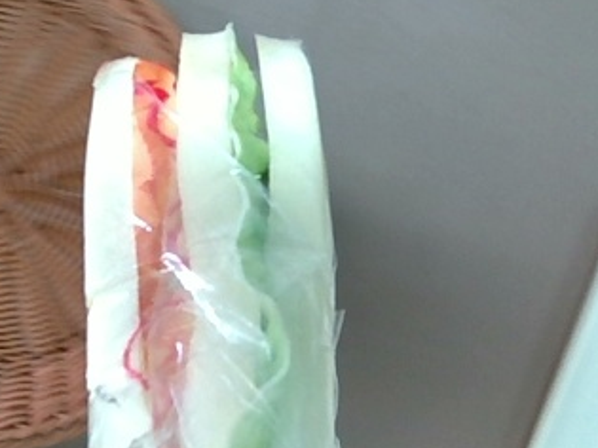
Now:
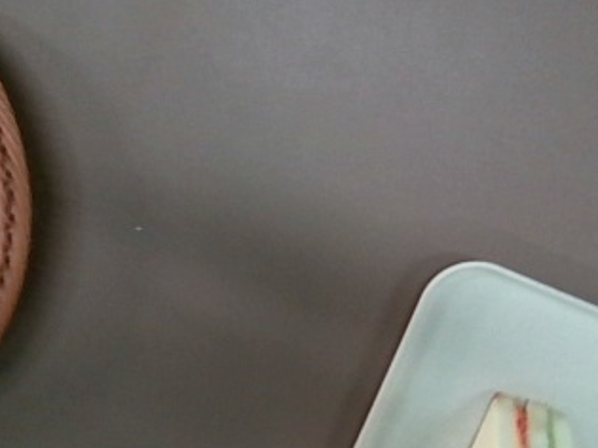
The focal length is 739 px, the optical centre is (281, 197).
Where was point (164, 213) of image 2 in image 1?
[344, 175]
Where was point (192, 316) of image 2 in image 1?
[379, 277]
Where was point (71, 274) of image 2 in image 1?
hidden
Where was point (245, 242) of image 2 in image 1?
[430, 197]
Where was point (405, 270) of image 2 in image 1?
[591, 211]
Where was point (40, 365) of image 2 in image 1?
hidden
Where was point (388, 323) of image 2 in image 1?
[576, 266]
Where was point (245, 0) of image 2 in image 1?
out of view
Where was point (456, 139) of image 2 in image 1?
out of view
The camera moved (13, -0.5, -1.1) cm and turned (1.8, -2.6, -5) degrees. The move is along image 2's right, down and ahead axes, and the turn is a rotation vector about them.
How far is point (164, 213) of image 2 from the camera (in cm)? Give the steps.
In image 1: (344, 175)
Lens distortion: small
Corrected for the turn = (344, 175) rotated by (-1.8, 2.6, 5) degrees = (379, 205)
Disparity in x = 379 - 164 = 215 px
Pixels from centre = 379 - 281 = 98 px
Depth = (focal length × move right - pixels from centre × move ahead) / disparity = (739 × 13 - 98 × (-1.1)) / 215 = (9607 - (-107.8)) / 215 = 9714.8 / 215 = 45.2 cm
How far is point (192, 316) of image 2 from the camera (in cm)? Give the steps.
In image 1: (379, 277)
Lens distortion: small
Corrected for the turn = (379, 277) rotated by (-1.8, 2.6, 5) degrees = (405, 311)
Disparity in x = 405 - 192 = 213 px
Pixels from centre = 405 - 281 = 124 px
Depth = (focal length × move right - pixels from centre × move ahead) / disparity = (739 × 13 - 124 × (-1.1)) / 213 = (9607 - (-136.4)) / 213 = 9743.4 / 213 = 45.7 cm
